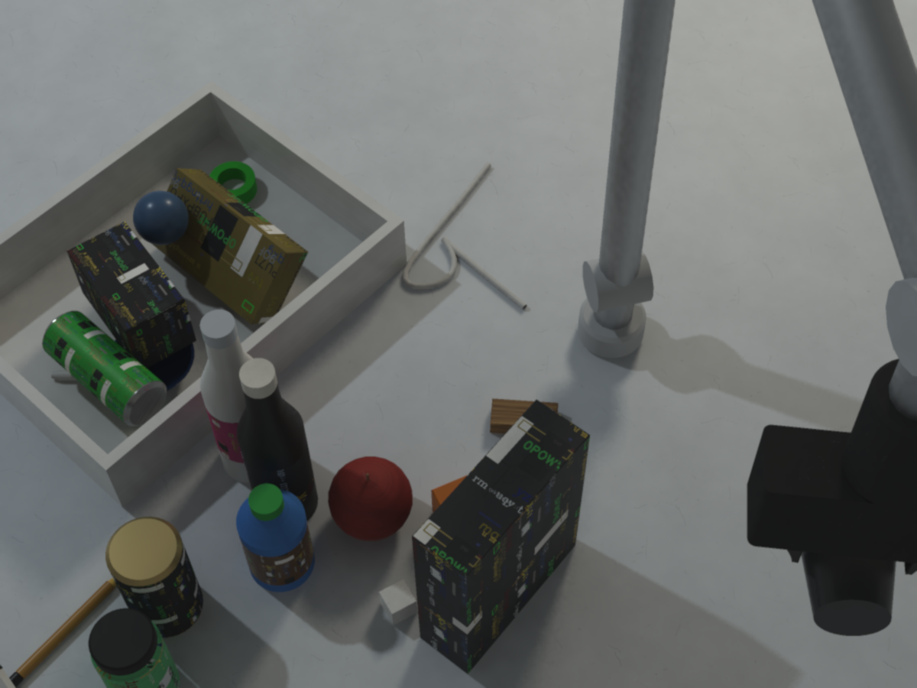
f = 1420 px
**Question:** How far does the camera sit from the box at column 132, row 295?
**Answer:** about 1.40 m

**Question:** Okay, point column 299, row 298 versus the jar at column 131, row 652: which one's closer to the camera?
**Answer:** the jar at column 131, row 652

**Question:** Point column 857, row 420 is how far from the camera?
**Answer:** about 0.84 m

